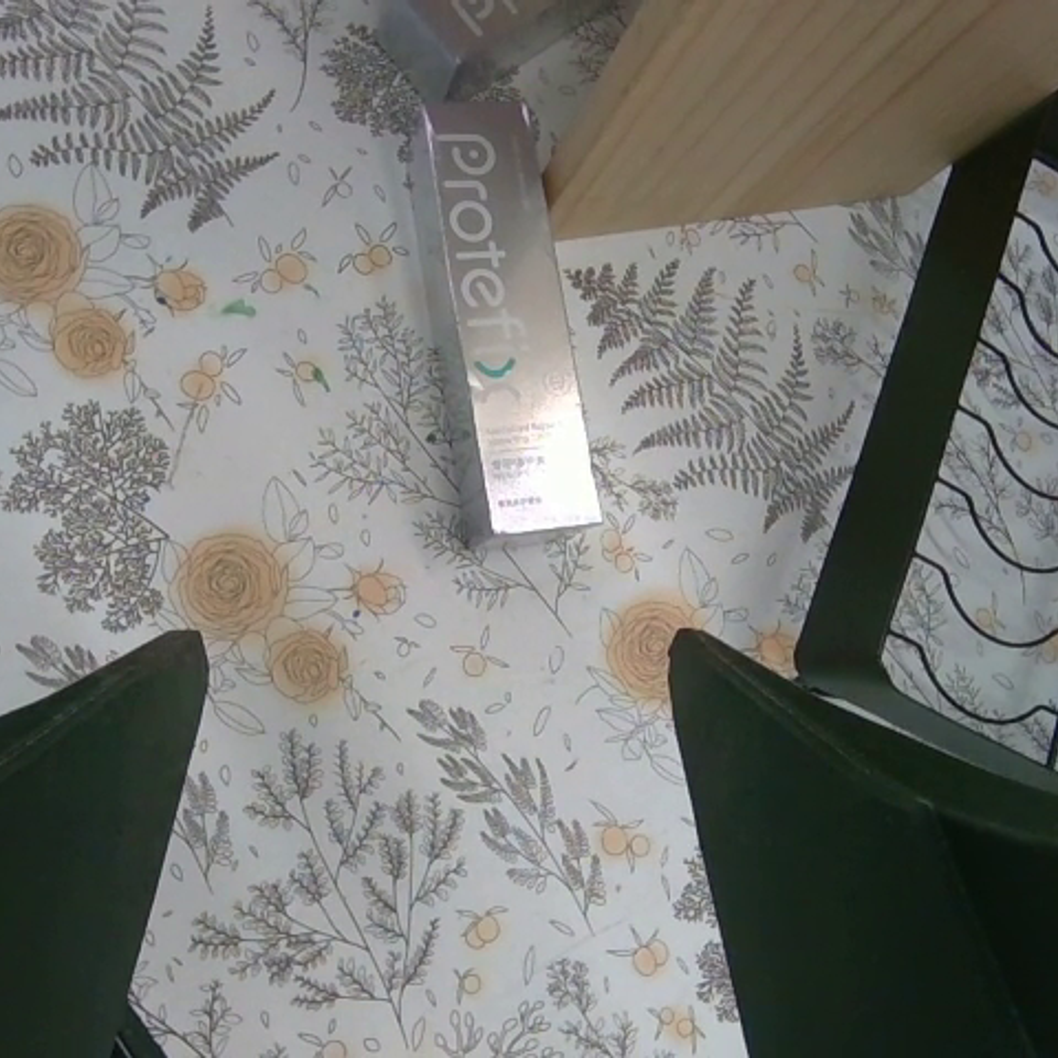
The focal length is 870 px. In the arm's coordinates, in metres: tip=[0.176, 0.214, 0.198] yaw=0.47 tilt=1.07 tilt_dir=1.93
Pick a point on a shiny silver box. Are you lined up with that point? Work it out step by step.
Shiny silver box: at (501, 364)
Where the gripper would land if lowered vertically: (341, 675)
Error right in the picture: about 0.052 m
Error up in the picture: about 0.111 m
Picture right, in the arm's axes = (cos(yaw), sin(yaw)) = (cos(0.47), sin(0.47)) = (0.892, 0.453)
Picture up, in the arm's axes = (-sin(yaw), cos(yaw)) = (-0.453, 0.892)
Move = error right * picture right + error up * picture up = 0.052 * (0.892, 0.453) + 0.111 * (-0.453, 0.892) = (-0.004, 0.123) m
Target = tip + move = (0.176, 0.214) + (-0.004, 0.123) = (0.172, 0.337) m
Distance to move = sqrt((-0.004)^2 + 0.123^2) = 0.123 m
Lined up (within 0.02 m)? 0.123 >= 0.02, so no
